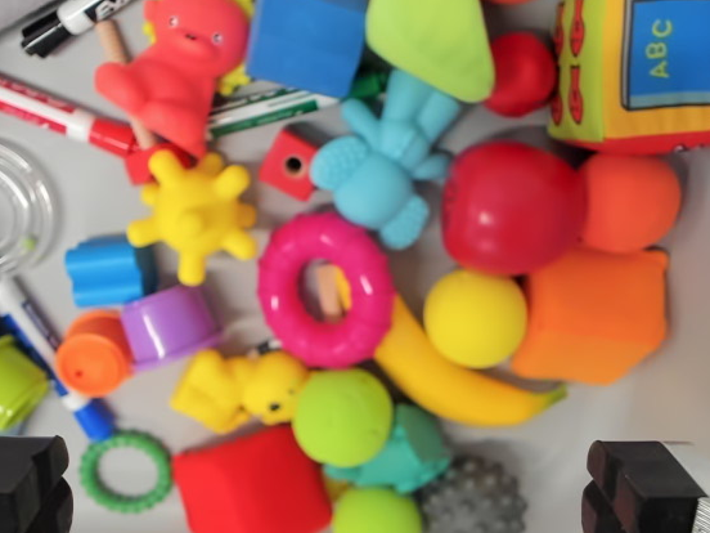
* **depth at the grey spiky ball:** 40.8 cm
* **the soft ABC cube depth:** 32.1 cm
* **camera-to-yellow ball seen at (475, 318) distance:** 37.5 cm
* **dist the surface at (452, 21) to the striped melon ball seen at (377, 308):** not found
